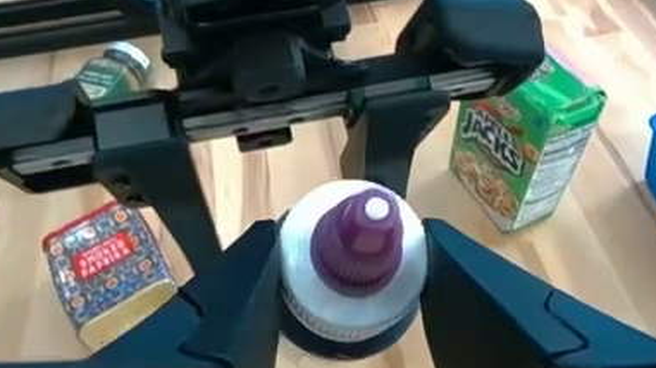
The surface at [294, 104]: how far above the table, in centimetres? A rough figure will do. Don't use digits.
twenty-one centimetres
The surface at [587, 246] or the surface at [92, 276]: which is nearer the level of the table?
the surface at [587, 246]
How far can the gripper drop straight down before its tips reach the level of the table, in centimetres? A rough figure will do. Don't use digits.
twenty-six centimetres
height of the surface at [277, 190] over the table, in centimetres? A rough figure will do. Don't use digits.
zero centimetres
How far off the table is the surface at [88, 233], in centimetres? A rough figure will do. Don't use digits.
four centimetres
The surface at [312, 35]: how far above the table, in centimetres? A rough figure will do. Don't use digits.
twenty-four centimetres
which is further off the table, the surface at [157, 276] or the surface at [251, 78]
the surface at [251, 78]
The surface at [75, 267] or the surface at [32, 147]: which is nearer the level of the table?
the surface at [75, 267]
